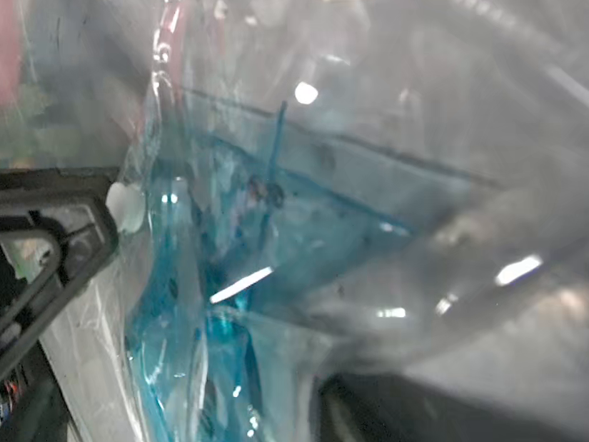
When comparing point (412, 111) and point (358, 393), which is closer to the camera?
point (412, 111)

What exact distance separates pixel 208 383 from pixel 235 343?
0.053ft

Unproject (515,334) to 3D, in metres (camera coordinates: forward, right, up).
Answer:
(0.078, 0.028, -0.013)

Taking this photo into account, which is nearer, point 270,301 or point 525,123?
point 525,123

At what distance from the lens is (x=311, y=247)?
10.1 centimetres

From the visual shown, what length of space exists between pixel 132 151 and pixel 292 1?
0.255 ft

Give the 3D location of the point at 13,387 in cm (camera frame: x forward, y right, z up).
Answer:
(27.7, -16.8, -9.5)

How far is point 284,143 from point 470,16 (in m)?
0.04

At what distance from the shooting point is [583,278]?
2.79 inches

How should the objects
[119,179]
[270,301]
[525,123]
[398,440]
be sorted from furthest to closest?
[119,179] > [270,301] > [398,440] > [525,123]

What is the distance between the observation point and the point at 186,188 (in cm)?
12.8

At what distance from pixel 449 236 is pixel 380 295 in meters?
0.02

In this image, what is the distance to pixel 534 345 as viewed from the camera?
77 millimetres

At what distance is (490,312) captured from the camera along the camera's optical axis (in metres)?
0.08

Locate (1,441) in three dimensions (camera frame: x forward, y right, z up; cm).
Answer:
(7.1, -4.5, -3.2)

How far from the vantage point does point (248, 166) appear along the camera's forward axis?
108mm

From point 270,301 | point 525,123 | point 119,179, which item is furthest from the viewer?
point 119,179

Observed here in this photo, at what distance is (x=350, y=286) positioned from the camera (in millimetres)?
96

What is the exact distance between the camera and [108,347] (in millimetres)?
187

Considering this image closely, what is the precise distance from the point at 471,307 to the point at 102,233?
0.243 ft

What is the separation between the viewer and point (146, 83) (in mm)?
133

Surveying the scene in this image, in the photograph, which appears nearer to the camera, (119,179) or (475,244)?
(475,244)
